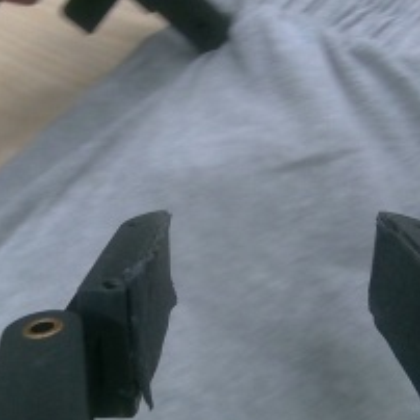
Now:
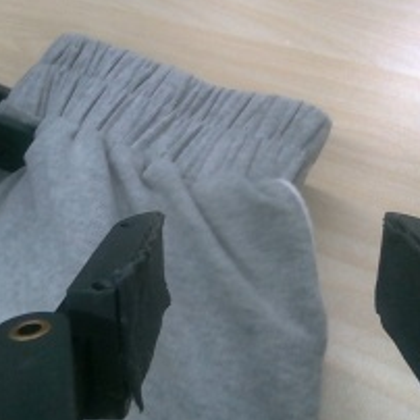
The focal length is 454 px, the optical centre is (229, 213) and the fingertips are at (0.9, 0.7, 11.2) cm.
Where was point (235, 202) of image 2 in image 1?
out of view
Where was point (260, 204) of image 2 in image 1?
out of view
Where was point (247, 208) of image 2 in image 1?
out of view
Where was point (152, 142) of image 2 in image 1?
[351, 26]
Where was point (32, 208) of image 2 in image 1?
[244, 68]
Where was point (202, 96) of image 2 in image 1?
out of view
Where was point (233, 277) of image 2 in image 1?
out of view
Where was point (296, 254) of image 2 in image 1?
out of view
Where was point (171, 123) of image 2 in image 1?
[365, 15]
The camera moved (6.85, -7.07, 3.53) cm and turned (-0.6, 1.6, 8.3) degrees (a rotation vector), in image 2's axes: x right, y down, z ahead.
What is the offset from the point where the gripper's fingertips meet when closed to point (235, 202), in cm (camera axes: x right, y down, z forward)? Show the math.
Match in image 1: out of view, so can't triangulate
Estimated depth ≈ 16.0 cm
Right of the camera = (x - centre x) · depth / focal length = (235 - 229) · 16.0 / 454 = 0.2 cm
Down from the camera = (y - centre y) · depth / focal length = (202 - 213) · 16.0 / 454 = -0.4 cm
Offset = (right, down, depth) - fingertips = (0.2, -0.4, 16.0) - (0.9, 0.7, 11.2) = (-0.7, -1.1, 4.8) cm
If I closed now, would that point be between the fingertips? no
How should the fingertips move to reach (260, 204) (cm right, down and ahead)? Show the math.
Match in image 1: out of view, so can't triangulate
Estimated depth ≈ 15.5 cm
Right of the camera = (x - centre x) · depth / focal length = (260 - 229) · 15.5 / 454 = 1.1 cm
Down from the camera = (y - centre y) · depth / focal length = (204 - 213) · 15.5 / 454 = -0.3 cm
Offset = (right, down, depth) - fingertips = (1.1, -0.3, 15.5) - (0.9, 0.7, 11.2) = (0.2, -1.0, 4.3) cm
If I closed now, would that point be between the fingertips? no
